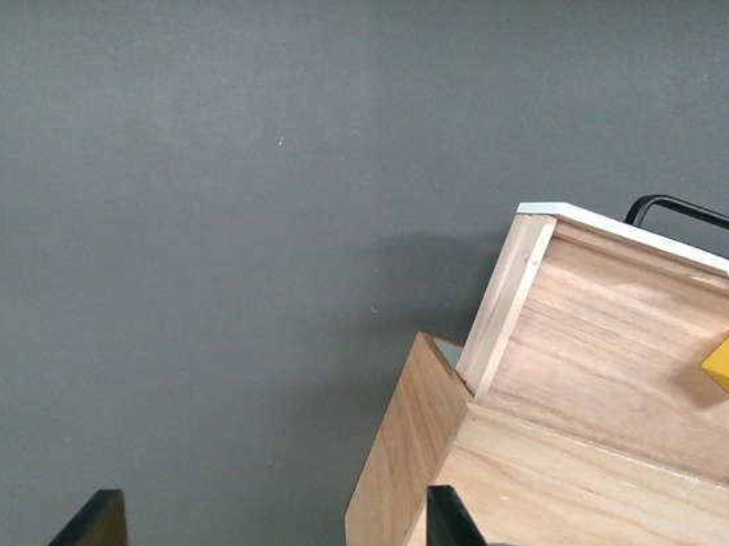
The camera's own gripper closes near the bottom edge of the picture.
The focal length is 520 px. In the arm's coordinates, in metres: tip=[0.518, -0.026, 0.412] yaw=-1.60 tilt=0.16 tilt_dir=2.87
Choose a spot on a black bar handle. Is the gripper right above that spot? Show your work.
Black bar handle: pixel (673, 203)
Spot straight below the gripper: (315, 291)
Offset right in the image ≈ 0.289 m
Offset up in the image ≈ 0.089 m
Image right, in the arm's axes = (cos(yaw), sin(yaw)) = (cos(-1.60), sin(-1.60)) = (-0.029, -1.000)
Image up, in the arm's axes = (-sin(yaw), cos(yaw)) = (1.000, -0.029)
Move = offset right · image right + offset up · image up = 0.289 · (-0.029, -1.000) + 0.089 · (1.000, -0.029) = (0.081, -0.292) m
New position = tip + move = (0.518, -0.026) + (0.081, -0.292) = (0.599, -0.318) m
Distance to move = √(0.081² + (-0.292)²) = 0.303 m
Lined up (within 0.02 m)? 0.303 ≥ 0.02, so no
